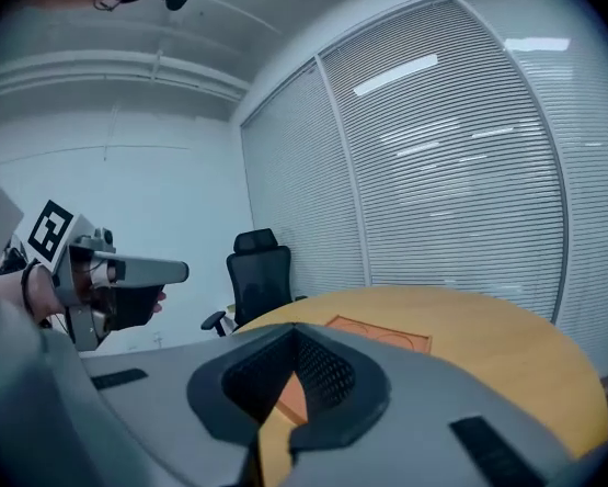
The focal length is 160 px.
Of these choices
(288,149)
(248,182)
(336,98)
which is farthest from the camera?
(248,182)

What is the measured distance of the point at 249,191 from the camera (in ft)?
5.497

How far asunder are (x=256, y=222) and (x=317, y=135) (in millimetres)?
1004

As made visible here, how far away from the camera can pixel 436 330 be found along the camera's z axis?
0.367 metres

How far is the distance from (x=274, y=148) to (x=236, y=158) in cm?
68.9

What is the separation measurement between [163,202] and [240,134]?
1.113m

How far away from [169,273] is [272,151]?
4.878 ft

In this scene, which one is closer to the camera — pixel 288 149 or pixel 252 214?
pixel 288 149

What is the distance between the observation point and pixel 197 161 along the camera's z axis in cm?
149.4

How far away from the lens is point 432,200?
680 millimetres

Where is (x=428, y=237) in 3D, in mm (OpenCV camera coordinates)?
(624, -30, 719)

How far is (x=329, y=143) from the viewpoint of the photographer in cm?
99.0

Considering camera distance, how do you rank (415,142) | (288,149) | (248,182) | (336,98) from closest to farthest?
(415,142) → (336,98) → (288,149) → (248,182)

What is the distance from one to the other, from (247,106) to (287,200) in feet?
4.221

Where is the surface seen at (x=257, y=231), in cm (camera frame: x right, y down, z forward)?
(-38.2, -9.6, 134.5)

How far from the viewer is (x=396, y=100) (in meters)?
0.664

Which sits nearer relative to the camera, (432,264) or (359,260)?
(432,264)

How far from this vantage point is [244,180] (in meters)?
1.668

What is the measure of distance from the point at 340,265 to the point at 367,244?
0.253 m

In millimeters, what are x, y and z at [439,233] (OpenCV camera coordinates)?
(662, -51, 681)

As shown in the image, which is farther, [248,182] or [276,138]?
[248,182]

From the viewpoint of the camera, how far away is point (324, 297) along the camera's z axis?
77.2cm

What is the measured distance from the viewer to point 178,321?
1.265 meters
